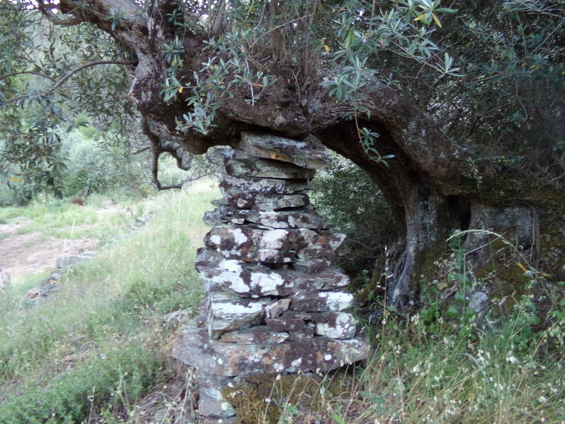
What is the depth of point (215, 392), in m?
3.141
